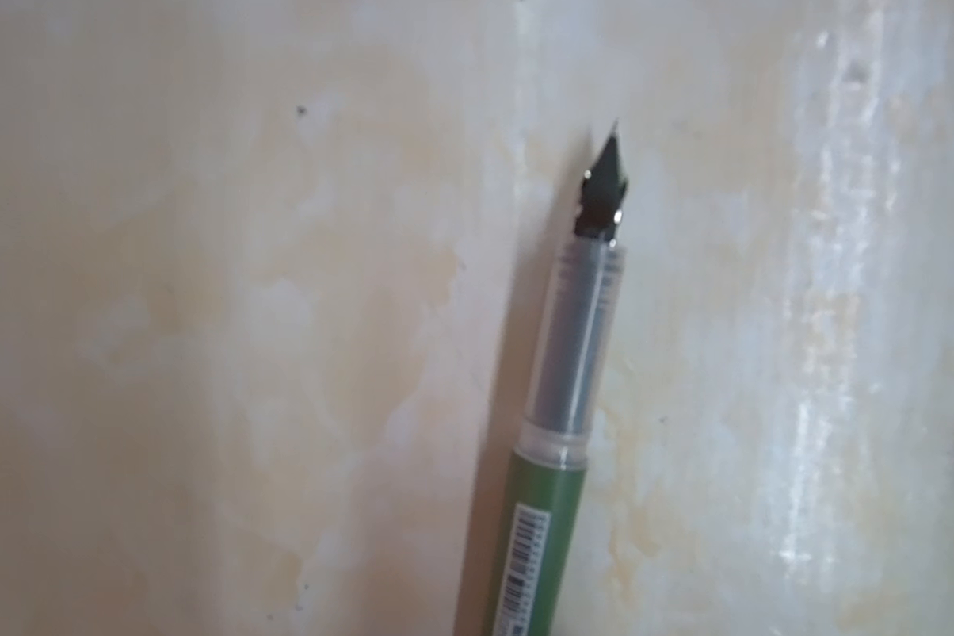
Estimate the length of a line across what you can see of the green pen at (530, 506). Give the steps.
Actual span ~ 1.2 cm
Edge pixels: (504, 501), (575, 515)
Span in pixels = sqrt((575 - 504)**2 + (515 - 501)**2) = 72 px
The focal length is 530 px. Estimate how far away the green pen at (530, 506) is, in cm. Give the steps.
Depth = focal length * actual span / span in pixels = 530 * 1.2 / 72 = 8.8 cm
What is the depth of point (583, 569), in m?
0.094
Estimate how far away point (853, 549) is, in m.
0.090
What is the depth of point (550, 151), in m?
0.082
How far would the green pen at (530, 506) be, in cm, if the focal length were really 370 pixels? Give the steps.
Depth = focal length * actual span / span in pixels = 370 * 1.2 / 72 = 6.2 cm
